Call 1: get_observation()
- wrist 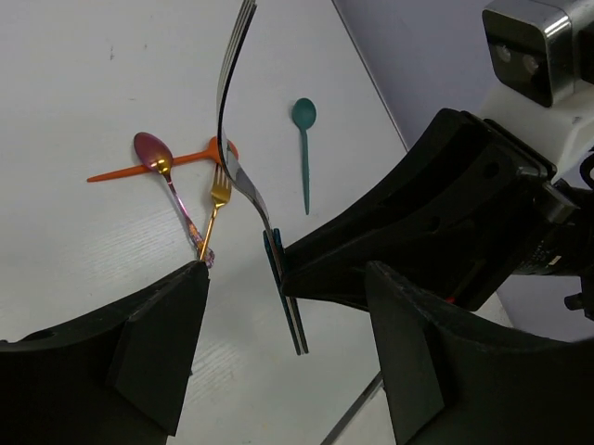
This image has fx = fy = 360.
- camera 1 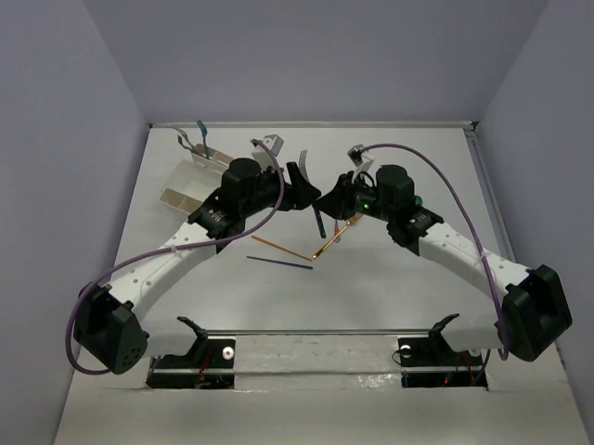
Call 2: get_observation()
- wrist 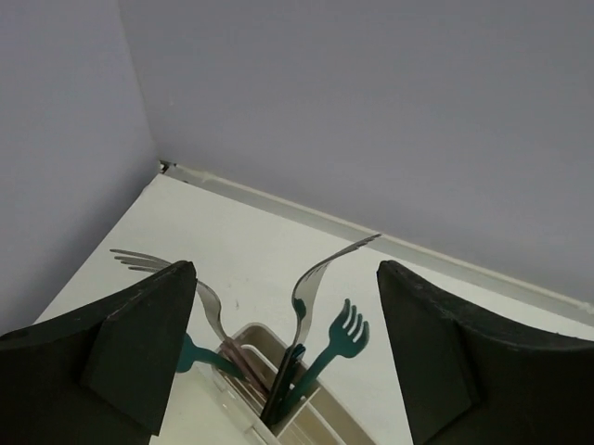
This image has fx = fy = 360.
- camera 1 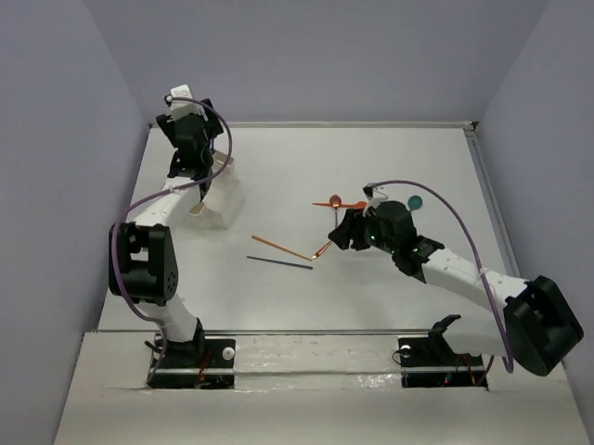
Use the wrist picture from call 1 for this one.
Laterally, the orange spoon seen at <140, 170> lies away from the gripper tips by 6 inches to the left.
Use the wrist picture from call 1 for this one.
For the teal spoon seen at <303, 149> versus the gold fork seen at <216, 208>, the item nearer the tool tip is the gold fork.
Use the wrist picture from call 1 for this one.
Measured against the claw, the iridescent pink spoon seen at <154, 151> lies left.
